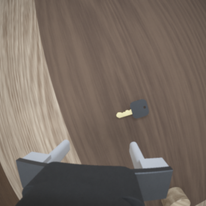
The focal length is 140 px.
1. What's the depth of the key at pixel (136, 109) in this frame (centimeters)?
That's 19.6 cm.
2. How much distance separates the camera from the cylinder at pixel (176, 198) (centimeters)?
The cylinder at pixel (176, 198) sits about 16.6 cm away.
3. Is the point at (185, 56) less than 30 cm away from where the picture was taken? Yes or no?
Yes
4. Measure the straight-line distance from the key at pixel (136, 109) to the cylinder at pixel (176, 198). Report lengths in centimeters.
16.8 cm
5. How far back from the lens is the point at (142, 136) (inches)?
7.9 in from the camera.
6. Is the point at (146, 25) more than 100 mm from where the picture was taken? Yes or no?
Yes
